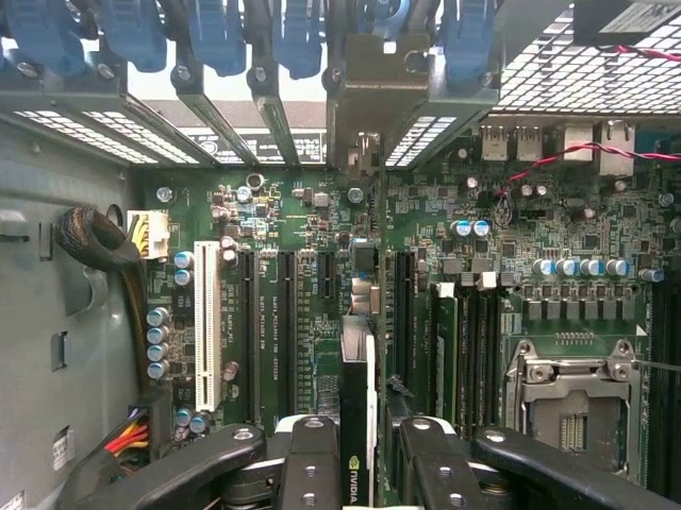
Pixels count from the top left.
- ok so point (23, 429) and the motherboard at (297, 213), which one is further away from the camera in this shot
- The motherboard at (297, 213).
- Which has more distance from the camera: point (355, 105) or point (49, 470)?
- Point (49, 470).
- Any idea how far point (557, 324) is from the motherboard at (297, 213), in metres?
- 0.154 m.
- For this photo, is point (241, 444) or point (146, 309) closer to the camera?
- Point (241, 444).
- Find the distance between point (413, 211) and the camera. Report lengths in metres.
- 0.223 m.
